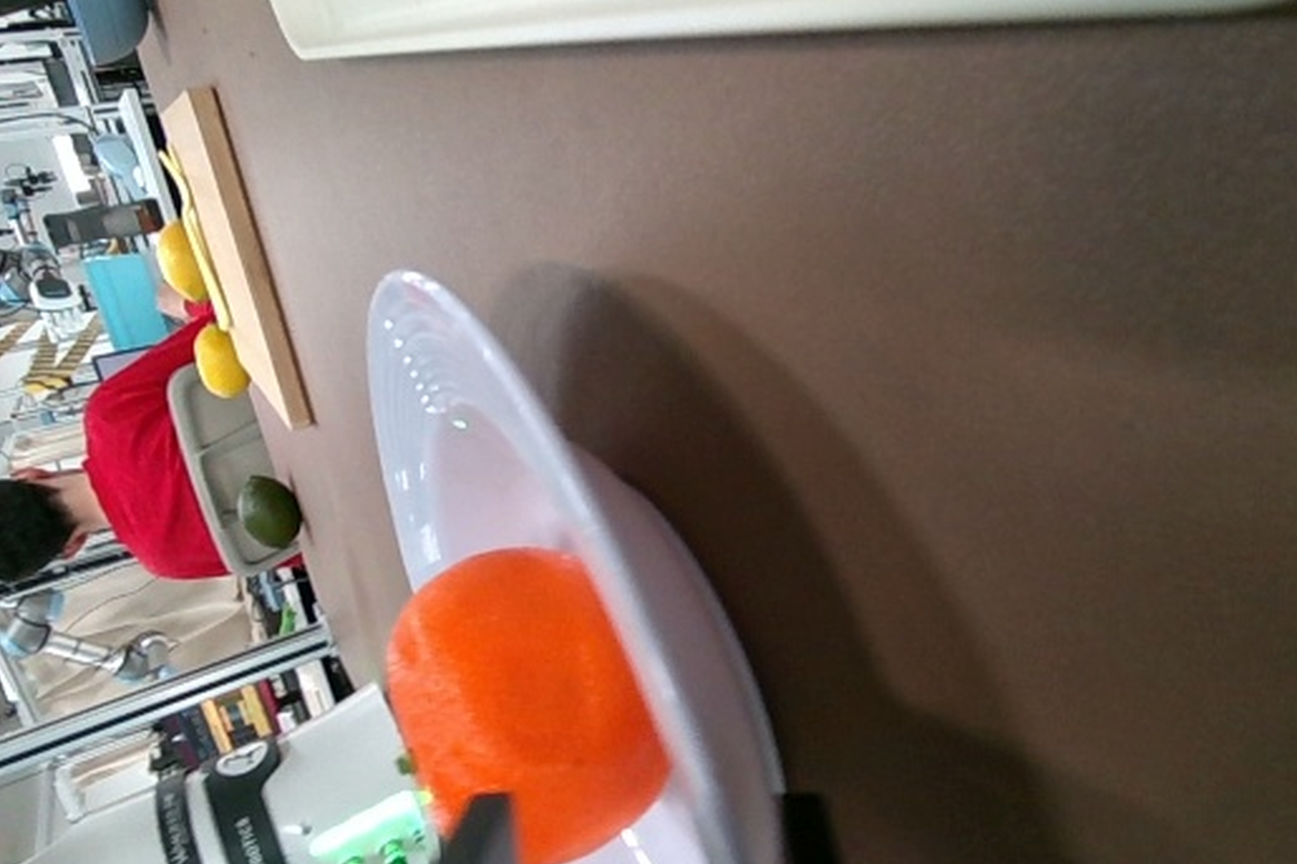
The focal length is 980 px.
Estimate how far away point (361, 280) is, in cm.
41.5
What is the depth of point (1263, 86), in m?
0.08
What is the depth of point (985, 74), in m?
0.10
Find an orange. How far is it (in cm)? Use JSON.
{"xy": [515, 693], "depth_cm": 18.4}
